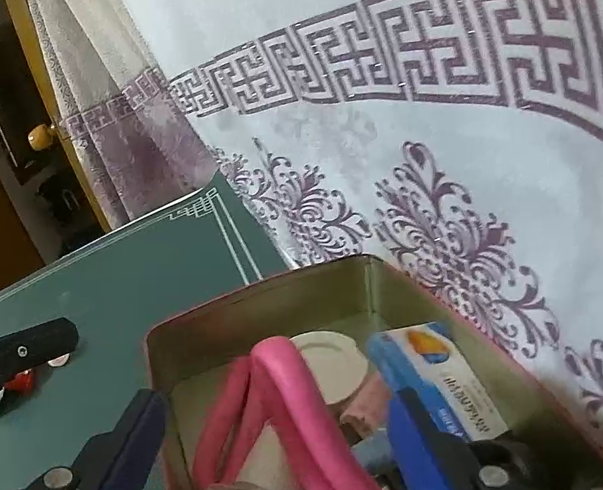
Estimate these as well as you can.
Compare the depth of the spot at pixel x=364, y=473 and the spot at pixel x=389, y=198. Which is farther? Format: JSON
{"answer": "spot at pixel x=389, y=198"}
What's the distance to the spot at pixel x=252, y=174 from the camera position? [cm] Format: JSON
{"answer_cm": 40.4}
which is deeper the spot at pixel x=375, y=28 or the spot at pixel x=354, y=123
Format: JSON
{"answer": "spot at pixel x=354, y=123"}
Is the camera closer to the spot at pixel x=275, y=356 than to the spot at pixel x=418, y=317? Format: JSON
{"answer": true}
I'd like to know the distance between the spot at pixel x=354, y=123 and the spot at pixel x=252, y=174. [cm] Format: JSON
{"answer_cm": 20.4}
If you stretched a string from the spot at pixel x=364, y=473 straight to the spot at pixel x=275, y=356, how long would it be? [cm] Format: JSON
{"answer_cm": 6.6}
